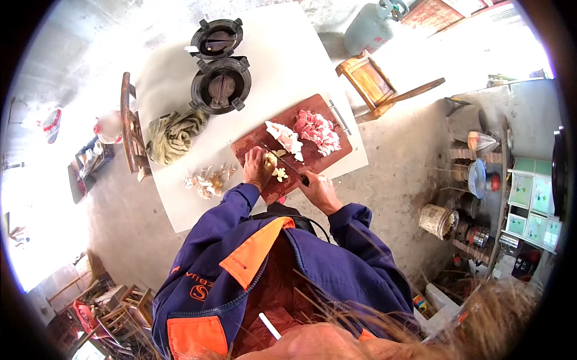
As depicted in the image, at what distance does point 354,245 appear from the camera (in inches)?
15.15

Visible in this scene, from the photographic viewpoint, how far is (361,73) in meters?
0.962

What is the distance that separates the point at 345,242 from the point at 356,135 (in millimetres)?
409

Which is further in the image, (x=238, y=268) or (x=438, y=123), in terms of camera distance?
(x=438, y=123)

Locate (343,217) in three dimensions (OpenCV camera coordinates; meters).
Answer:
(0.140, 0.101, 0.417)

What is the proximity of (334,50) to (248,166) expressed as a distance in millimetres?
1330

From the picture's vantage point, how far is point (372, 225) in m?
1.395

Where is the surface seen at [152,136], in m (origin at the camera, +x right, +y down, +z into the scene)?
(-0.465, -0.137, 0.521)

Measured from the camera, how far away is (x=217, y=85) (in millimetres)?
537

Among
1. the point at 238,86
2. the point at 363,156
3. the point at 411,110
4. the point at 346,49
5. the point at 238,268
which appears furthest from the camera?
the point at 411,110

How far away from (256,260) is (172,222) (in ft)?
1.880

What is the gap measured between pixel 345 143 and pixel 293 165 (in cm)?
20.1

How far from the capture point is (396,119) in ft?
4.486

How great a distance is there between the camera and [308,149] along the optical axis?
0.607 metres

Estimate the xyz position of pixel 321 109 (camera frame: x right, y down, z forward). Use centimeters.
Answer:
(12.4, -22.3, 59.6)

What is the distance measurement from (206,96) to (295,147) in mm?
353

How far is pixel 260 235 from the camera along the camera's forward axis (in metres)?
0.230

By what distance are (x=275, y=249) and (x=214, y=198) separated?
38.8cm

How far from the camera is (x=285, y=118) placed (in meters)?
0.591

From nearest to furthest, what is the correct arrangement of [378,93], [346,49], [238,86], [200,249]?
[200,249] → [238,86] → [378,93] → [346,49]

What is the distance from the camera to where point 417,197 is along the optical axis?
1.465m

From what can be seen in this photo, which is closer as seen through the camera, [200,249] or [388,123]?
[200,249]

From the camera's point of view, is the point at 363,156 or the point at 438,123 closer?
the point at 363,156
